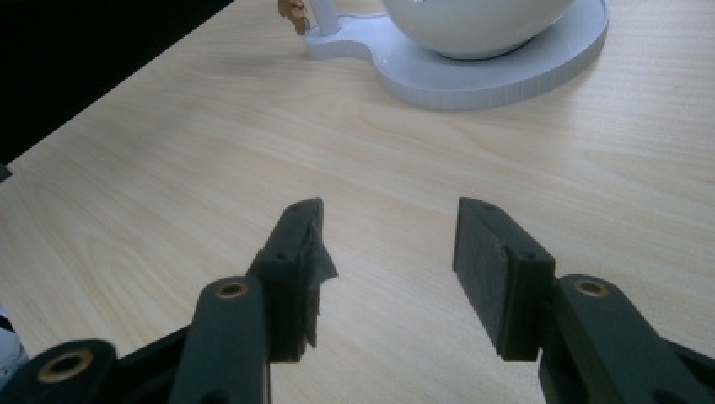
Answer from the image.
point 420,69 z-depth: 26.5 cm.
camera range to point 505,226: 8.3 cm.
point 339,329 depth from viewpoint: 17.4 cm.
